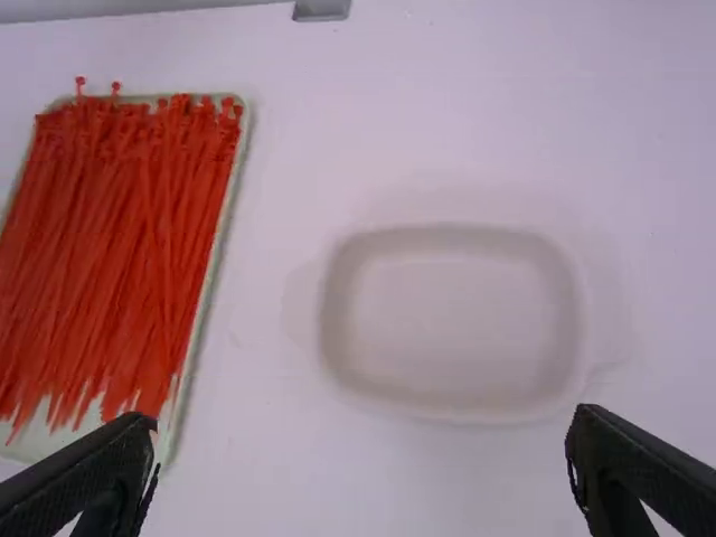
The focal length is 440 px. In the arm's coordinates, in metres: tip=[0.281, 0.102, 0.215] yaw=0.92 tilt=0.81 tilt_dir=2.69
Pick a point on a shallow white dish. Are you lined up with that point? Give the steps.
Shallow white dish: pixel (451, 321)
Going straight down, the gripper lands at: (430, 427)
Error right in the picture ≈ 0.020 m
Error up in the picture ≈ 0.078 m
Picture right, in the arm's axes = (cos(yaw), sin(yaw)) = (cos(0.92), sin(0.92)) = (0.606, 0.796)
Picture up, in the arm's axes = (-sin(yaw), cos(yaw)) = (-0.796, 0.606)
Move = error right · picture right + error up · picture up = 0.020 · (0.606, 0.796) + 0.078 · (-0.796, 0.606) = (-0.050, 0.063) m
New position = tip + move = (0.281, 0.102) + (-0.050, 0.063) = (0.231, 0.165) m
Distance to move = √((-0.050)² + 0.063²) = 0.080 m
Lined up (within 0.02 m)? 0.080 ≥ 0.02, so no
